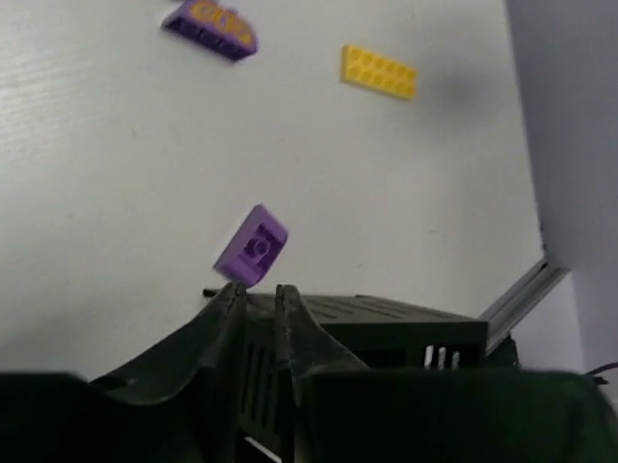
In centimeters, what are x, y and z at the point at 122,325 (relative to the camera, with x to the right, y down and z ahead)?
(-13.1, 6.6, 33.5)

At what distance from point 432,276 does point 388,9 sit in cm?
28.7

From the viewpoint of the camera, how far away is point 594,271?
754mm

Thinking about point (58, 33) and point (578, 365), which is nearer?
point (58, 33)

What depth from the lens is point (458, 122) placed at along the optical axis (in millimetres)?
580

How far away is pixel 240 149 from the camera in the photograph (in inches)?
15.34

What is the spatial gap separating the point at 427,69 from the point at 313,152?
0.19 meters

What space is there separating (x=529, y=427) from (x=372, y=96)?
0.48 m

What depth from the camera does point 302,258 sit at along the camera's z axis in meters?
0.44

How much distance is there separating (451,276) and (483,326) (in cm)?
19.7

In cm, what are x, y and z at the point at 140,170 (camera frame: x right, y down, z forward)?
(-11.8, -4.3, 33.7)

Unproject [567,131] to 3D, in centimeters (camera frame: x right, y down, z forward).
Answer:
(35.5, -13.7, 69.7)

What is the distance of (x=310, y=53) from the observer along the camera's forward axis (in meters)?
0.43

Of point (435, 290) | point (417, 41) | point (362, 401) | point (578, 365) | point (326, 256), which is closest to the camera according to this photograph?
point (362, 401)

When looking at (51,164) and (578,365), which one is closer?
(51,164)

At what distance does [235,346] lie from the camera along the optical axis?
0.389 feet

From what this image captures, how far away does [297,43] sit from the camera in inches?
16.57

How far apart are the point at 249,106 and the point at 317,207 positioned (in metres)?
0.11

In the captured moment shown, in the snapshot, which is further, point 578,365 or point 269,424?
point 578,365

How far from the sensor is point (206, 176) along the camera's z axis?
0.37 metres

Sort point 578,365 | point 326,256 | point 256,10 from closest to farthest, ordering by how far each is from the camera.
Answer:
point 256,10
point 326,256
point 578,365

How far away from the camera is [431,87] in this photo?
54.2 cm

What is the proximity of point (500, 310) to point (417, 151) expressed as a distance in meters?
0.28
